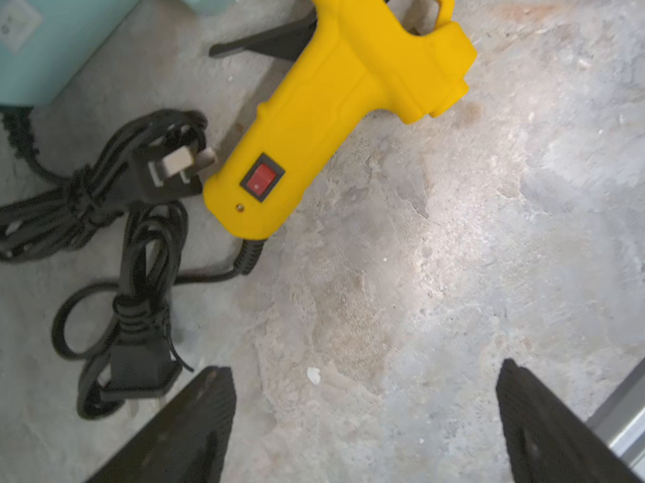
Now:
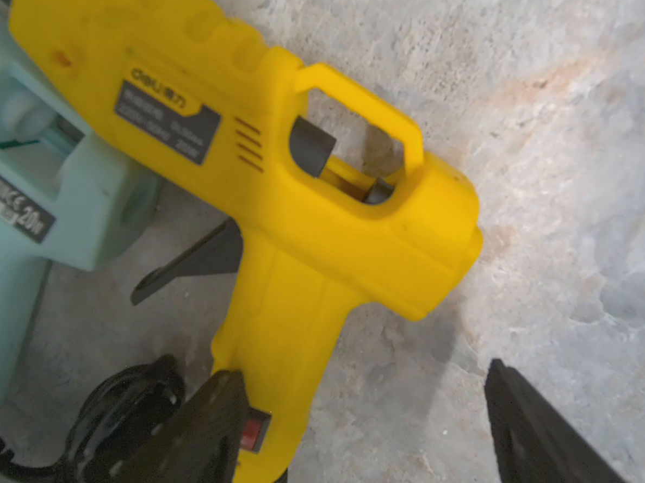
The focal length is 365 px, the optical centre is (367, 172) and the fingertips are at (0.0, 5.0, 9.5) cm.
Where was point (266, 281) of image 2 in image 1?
[324, 59]
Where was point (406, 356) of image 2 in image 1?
[378, 185]
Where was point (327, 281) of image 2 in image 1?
[366, 74]
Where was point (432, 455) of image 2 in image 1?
[369, 277]
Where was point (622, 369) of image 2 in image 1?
[519, 241]
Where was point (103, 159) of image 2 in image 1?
out of view
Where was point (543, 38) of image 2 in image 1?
out of view
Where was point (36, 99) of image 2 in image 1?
out of view
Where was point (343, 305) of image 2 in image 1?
[368, 101]
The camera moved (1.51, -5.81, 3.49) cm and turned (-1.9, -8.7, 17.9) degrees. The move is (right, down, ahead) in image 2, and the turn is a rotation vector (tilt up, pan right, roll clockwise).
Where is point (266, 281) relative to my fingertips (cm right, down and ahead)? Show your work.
Match in image 1: (324, 59)
Lens distortion: small
Corrected for the turn = (324, 59) rotated by (1.9, 8.7, -17.9) degrees = (344, 58)
Disparity in y = 58 - 281 = -223 px
Pixels from centre = 58 - 172 = -114 px
Depth = (focal length · move down - pixels from centre · move ahead) / disparity = (365 · (-5.81) - (-114) · 3.49) / (-223) = (-2120.65 - (-397.86)) / (-223) = -1722.79 / (-223) = 7.7 cm
Right of the camera ≈ -2.1 cm
Down from the camera ≈ 2.1 cm
From the fingertips = (right, down, depth) - fingertips = (-2.1, 2.1, 7.7) - (0.0, 5.0, 9.5) = (-2.1, -2.9, -1.8) cm
Is that point where the fingertips would close? no
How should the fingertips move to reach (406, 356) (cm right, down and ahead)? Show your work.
Match in image 1: (378, 185)
Lens distortion: small
Corrected for the turn = (378, 185) rotated by (1.9, 8.7, -17.9) degrees = (435, 160)
Disparity in y = 160 - 356 = -196 px
Pixels from centre = 160 - 172 = -12 px
Depth = (focal length · move down - pixels from centre · move ahead) / disparity = (365 · (-5.81) - (-12) · 3.49) / (-196) = (-2120.65 - (-41.88)) / (-196) = -2078.77 / (-196) = 10.6 cm
Right of the camera ≈ 1.1 cm
Down from the camera ≈ 5.0 cm
From the fingertips = (right, down, depth) - fingertips = (1.1, 5.0, 10.6) - (0.0, 5.0, 9.5) = (1.1, 0.0, 1.1) cm
Is that point where the fingertips would close? maybe
